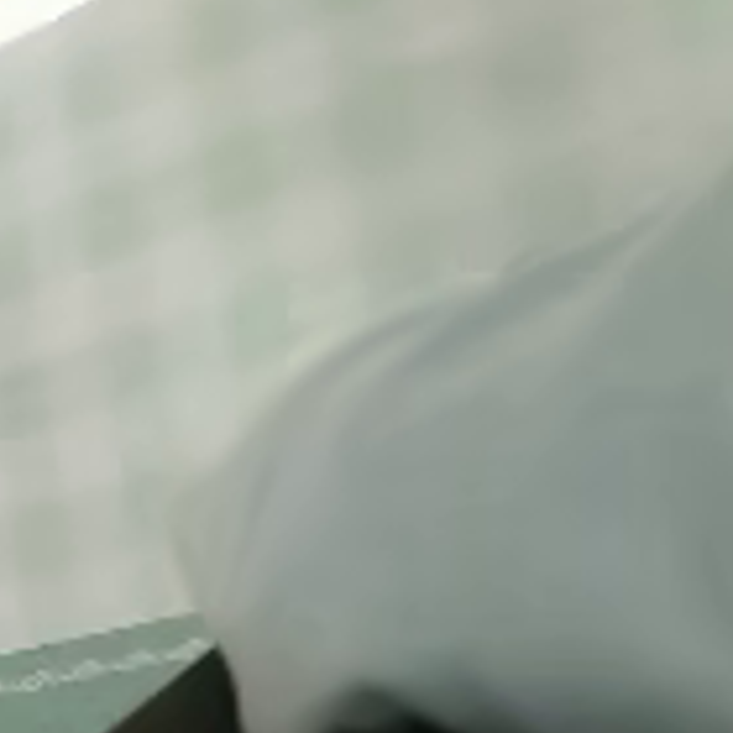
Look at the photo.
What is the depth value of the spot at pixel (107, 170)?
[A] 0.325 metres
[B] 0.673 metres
B
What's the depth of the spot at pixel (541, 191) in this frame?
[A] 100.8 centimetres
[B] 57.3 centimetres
B
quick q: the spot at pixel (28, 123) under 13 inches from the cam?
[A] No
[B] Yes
A
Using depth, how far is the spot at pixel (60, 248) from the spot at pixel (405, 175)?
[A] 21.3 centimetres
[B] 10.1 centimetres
A
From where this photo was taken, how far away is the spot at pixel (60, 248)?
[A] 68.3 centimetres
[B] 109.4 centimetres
A
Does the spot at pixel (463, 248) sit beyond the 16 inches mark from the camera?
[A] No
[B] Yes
B
